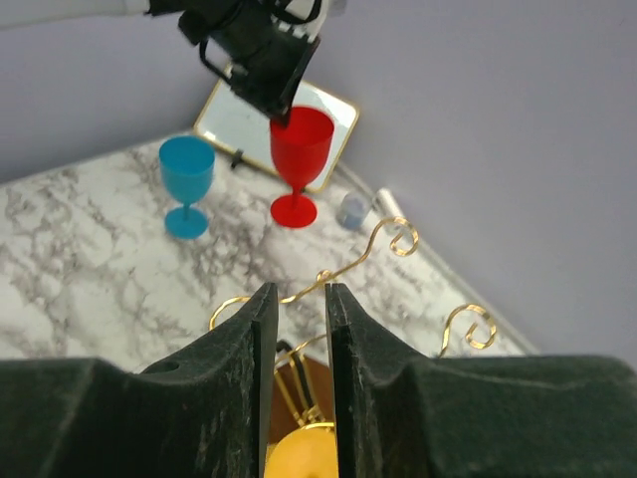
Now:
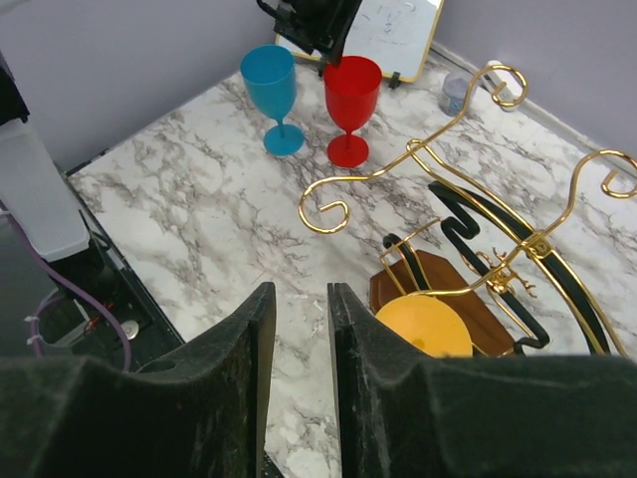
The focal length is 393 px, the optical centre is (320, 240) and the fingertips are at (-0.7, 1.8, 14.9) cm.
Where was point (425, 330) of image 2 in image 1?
[320, 462]
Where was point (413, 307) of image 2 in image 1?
[310, 439]
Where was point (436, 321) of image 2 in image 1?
[329, 454]
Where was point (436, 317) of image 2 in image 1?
[329, 450]
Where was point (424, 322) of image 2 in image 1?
[320, 454]
